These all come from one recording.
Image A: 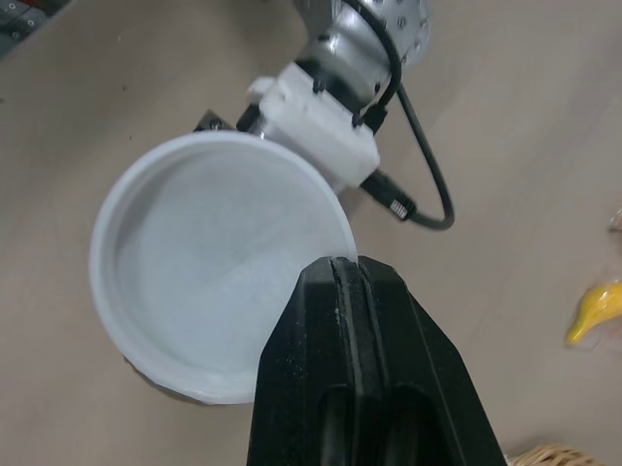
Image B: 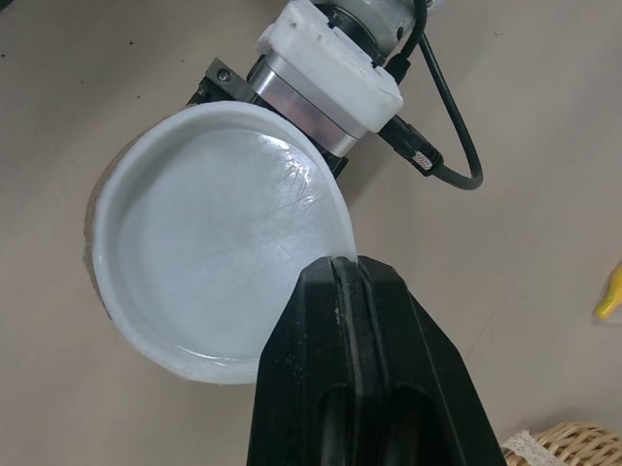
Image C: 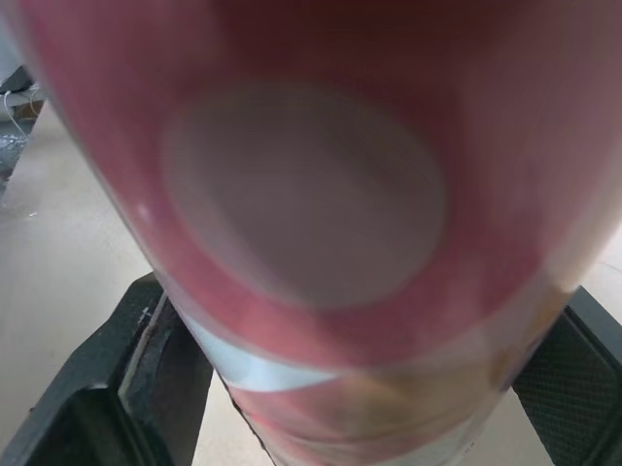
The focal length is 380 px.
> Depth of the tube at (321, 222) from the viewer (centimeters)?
3.3 cm
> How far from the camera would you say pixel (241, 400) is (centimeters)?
6.5 cm
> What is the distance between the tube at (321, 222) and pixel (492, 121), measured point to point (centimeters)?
1.7 cm
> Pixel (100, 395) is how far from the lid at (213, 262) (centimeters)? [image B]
15.7 cm
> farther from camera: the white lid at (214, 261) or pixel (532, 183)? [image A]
pixel (532, 183)
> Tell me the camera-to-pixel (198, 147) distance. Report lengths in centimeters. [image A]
9.2 cm
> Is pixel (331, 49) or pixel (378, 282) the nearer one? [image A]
pixel (378, 282)
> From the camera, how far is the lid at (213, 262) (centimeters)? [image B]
10.6 cm
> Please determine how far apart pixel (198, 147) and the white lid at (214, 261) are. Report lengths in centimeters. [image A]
3.2 cm
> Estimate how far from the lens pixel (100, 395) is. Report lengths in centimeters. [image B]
20.7 cm
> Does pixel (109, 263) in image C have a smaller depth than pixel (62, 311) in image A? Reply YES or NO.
YES
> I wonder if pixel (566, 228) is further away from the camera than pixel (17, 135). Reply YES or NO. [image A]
YES
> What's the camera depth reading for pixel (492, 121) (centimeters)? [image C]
3.3 cm
